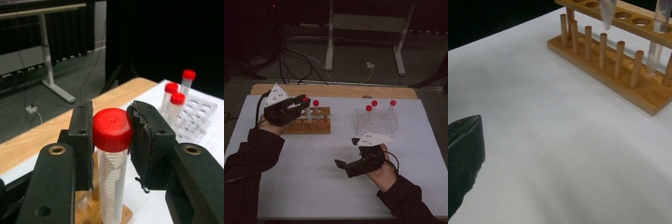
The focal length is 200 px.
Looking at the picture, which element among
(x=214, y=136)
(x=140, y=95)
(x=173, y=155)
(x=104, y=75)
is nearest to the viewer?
(x=173, y=155)

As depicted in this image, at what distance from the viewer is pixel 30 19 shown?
183.4 cm

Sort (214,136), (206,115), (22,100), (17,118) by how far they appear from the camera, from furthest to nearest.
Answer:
(22,100)
(17,118)
(214,136)
(206,115)

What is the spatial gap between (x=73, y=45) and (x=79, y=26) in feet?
0.736

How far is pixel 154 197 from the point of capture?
1.029ft

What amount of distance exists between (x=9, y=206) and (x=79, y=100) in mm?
1659

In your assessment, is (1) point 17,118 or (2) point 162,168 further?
(1) point 17,118

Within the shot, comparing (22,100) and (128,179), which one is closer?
(128,179)

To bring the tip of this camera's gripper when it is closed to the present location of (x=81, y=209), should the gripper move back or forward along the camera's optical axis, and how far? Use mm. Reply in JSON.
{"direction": "forward", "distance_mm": 153}

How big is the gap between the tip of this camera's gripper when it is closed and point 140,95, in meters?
0.465

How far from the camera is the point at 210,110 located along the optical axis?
39.1 centimetres

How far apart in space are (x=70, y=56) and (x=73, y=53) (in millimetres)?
51

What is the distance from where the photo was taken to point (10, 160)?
378 millimetres

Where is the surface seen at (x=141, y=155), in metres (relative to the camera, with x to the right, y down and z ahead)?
(0.012, 0.018, 0.084)

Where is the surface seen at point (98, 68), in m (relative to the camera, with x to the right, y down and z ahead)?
(-0.155, -0.485, 2.265)

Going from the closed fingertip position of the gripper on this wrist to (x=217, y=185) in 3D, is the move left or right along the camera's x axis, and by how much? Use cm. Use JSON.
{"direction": "right", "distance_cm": 2.9}

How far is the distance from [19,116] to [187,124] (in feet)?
4.613

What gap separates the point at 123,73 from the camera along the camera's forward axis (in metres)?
1.615

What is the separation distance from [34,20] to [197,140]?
1.952 metres

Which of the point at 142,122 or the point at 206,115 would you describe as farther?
the point at 206,115

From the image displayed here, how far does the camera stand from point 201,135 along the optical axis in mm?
437

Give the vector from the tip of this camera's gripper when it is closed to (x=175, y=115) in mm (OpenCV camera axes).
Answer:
(101, -3, 215)

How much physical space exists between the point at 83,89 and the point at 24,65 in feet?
1.787

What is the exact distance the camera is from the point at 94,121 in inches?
3.55

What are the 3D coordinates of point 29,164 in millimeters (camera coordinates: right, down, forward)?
(-147, 94, 349)

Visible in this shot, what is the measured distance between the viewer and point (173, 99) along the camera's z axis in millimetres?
315

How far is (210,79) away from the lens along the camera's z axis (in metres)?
1.105
